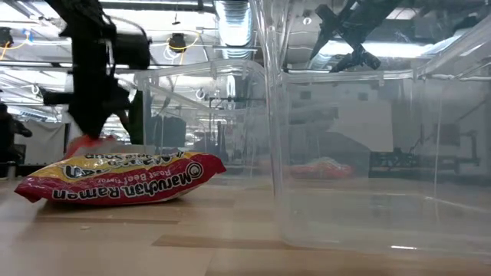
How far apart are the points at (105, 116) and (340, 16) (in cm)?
55.3
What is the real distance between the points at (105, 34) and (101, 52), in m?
0.043
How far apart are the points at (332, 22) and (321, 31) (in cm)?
4.4
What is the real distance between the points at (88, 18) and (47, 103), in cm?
18.5
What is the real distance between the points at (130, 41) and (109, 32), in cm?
3.8
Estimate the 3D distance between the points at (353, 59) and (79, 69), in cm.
54.5
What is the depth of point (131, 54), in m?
0.492
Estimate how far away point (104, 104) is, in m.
0.446
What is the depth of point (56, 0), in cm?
43.4
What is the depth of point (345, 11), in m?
0.573
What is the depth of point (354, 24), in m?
0.515
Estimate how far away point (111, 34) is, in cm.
48.4
